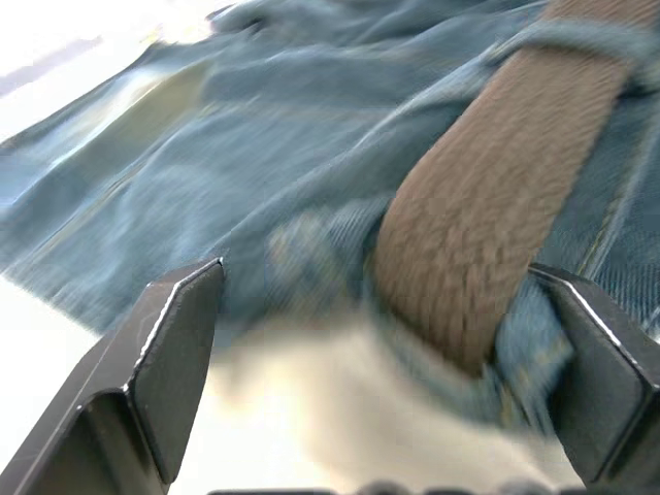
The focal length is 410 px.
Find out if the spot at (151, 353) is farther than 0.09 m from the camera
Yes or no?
no
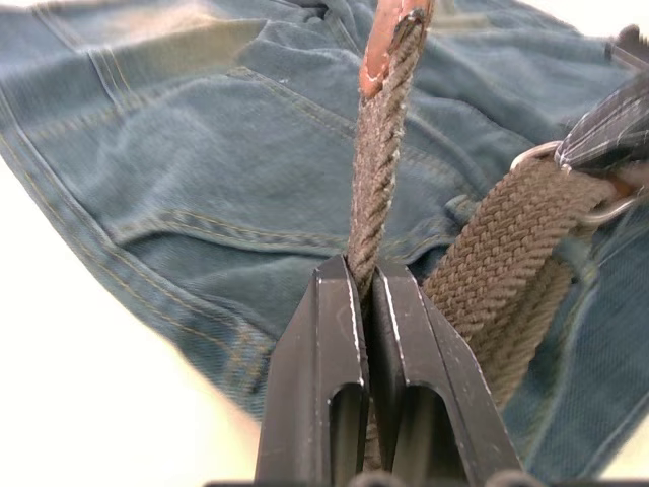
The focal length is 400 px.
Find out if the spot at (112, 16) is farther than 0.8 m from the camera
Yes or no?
no
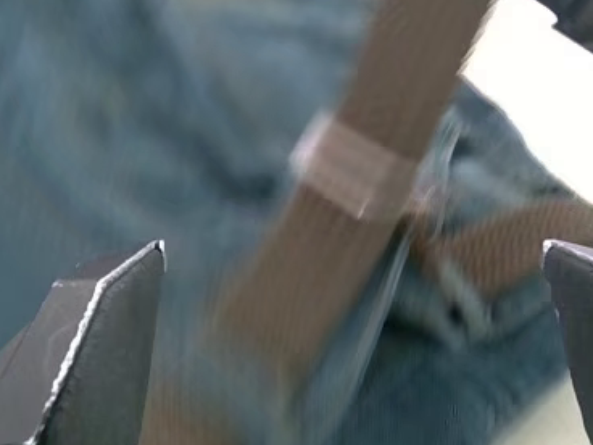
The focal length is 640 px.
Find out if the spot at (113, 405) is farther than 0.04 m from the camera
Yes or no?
yes
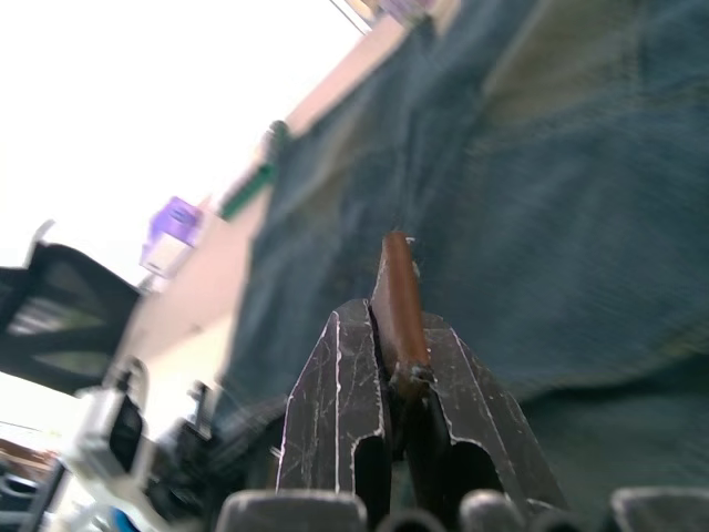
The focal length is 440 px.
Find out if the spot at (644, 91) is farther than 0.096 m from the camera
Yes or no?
yes
